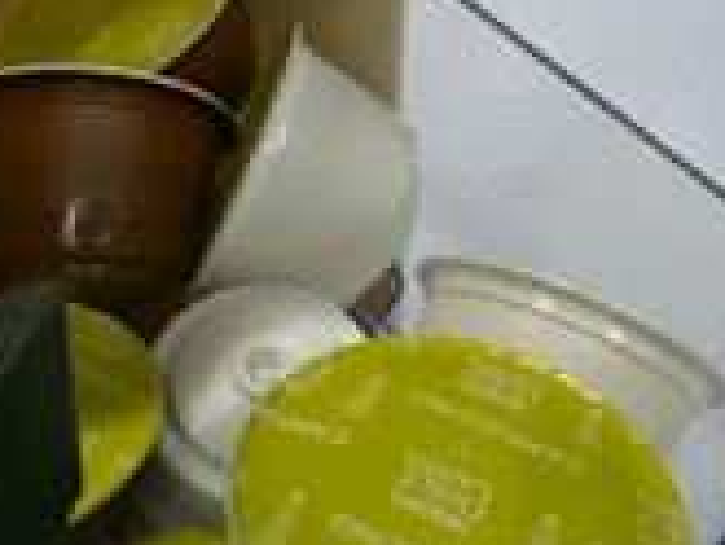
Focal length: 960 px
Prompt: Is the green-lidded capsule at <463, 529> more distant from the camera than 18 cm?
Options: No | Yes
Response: No

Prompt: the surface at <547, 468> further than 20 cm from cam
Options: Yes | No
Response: No

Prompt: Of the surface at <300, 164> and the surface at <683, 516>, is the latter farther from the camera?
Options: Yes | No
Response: No

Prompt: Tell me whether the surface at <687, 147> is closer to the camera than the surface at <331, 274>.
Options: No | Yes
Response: No

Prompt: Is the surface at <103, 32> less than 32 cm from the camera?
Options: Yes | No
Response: Yes

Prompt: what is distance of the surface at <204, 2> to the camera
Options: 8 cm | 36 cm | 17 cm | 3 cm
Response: 17 cm

